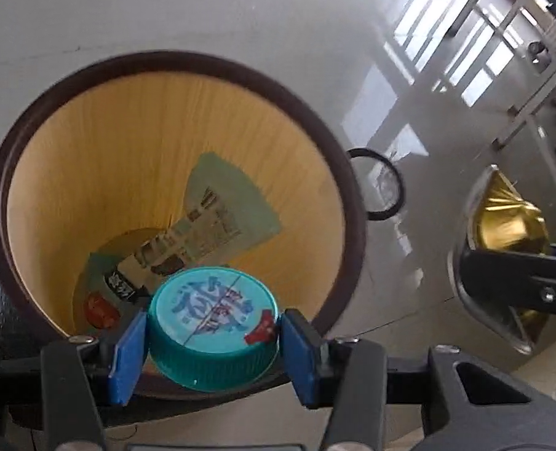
Looking at the round wooden bin located at (19, 158) and the teal bottle cap located at (213, 333), what sits nearer the lens is the teal bottle cap.
Measured from the camera, the printed wrapper located at (210, 223) is 0.424 metres away.
Depth-wise, of the point at (186, 371) and the point at (383, 11), the nearer is the point at (186, 371).
Weighing the point at (187, 13) against the point at (28, 346) for camera distance, the nearer is the point at (28, 346).
In the real scene, the printed wrapper located at (210, 223) and the point at (187, 13) are separated by 0.921 metres, point to point.
Checking the point at (232, 139) against the point at (358, 70), the farther from the camera turns out to be the point at (358, 70).
From the teal bottle cap located at (213, 333) to the round wooden bin located at (19, 158) it is 0.206 metres.
